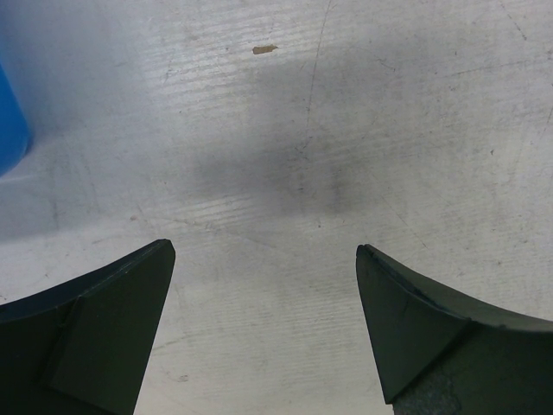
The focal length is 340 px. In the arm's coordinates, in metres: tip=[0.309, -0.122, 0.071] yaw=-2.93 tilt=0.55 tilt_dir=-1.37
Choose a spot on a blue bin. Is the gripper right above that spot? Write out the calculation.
Blue bin: pixel (14, 129)
Spot straight below the gripper: (267, 208)
Error right in the image: about -0.129 m
Error up in the image: about 0.049 m
Image right, in the arm's axes = (cos(yaw), sin(yaw)) = (cos(-2.93), sin(-2.93)) = (-0.978, -0.210)
Image up, in the arm's axes = (-sin(yaw), cos(yaw)) = (0.210, -0.978)
Move = error right * image right + error up * image up = -0.129 * (-0.978, -0.210) + 0.049 * (0.210, -0.978) = (0.136, -0.021) m
Goal = tip + move = (0.309, -0.122) + (0.136, -0.021) = (0.445, -0.143) m
Length of the move = sqrt(0.136^2 + (-0.021)^2) = 0.138 m
Lined up (within 0.02 m)? 0.138 >= 0.02, so no
